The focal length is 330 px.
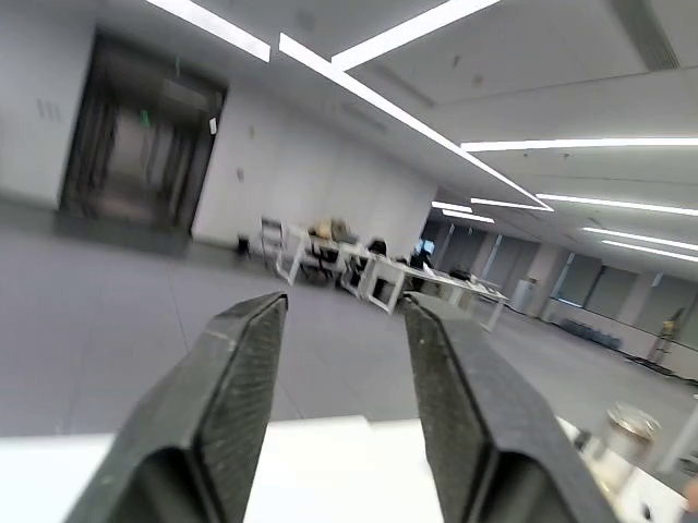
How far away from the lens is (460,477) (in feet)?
0.222

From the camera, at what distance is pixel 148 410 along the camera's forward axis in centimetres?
6.5

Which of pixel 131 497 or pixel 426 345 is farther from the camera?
pixel 426 345

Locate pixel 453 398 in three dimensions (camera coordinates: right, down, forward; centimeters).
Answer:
(2.2, 2.4, 6.7)

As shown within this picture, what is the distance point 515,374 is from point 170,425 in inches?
2.68

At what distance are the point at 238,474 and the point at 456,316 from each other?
0.198 ft

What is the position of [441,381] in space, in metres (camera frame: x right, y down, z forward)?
(0.020, 0.022, 0.071)

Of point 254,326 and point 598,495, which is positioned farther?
point 254,326

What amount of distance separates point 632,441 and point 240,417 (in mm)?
813

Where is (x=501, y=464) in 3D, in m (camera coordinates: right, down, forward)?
(0.029, 0.034, 0.061)

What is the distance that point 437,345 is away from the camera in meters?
0.073

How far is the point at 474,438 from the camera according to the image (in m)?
0.063

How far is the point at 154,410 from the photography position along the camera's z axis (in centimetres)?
6.5

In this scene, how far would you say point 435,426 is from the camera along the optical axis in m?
0.073

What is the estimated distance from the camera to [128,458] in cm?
5.9

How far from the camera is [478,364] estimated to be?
0.067 m

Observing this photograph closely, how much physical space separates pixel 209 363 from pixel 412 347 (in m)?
0.051

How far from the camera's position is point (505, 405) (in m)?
0.064

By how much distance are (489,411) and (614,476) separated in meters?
0.797

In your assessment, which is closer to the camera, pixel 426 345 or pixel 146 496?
pixel 146 496
